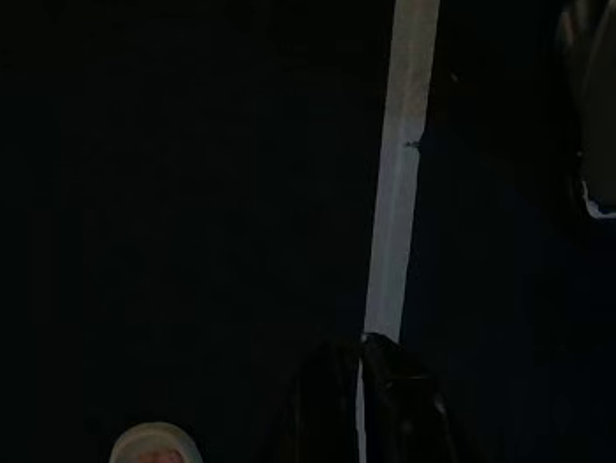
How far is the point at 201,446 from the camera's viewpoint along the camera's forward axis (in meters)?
0.683

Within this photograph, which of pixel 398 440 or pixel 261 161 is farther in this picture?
pixel 261 161

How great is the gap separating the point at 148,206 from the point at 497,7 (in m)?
0.333

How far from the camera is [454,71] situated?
1.860 ft

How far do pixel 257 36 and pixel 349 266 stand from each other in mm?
208

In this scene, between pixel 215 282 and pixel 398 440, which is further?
pixel 215 282

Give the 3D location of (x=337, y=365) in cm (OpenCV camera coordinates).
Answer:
(0.4, 1.7, 8.9)

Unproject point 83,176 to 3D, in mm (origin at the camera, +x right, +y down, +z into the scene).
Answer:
(-200, -47, 629)

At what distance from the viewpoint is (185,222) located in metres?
0.627

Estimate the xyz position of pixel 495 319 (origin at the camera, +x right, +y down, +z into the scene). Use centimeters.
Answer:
(16.5, 7.8, 61.3)

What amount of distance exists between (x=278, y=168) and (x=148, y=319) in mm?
193

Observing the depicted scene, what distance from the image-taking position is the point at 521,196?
0.585 metres

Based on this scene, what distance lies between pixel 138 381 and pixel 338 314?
0.693 feet

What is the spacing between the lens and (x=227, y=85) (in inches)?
23.36

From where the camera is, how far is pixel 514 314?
2.002 ft

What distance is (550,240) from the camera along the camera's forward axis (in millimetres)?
591

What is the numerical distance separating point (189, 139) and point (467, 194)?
9.42 inches

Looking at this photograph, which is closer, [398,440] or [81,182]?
[398,440]

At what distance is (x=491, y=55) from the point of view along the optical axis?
0.560m

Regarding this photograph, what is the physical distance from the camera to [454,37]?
0.562 meters

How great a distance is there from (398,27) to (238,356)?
32.3cm
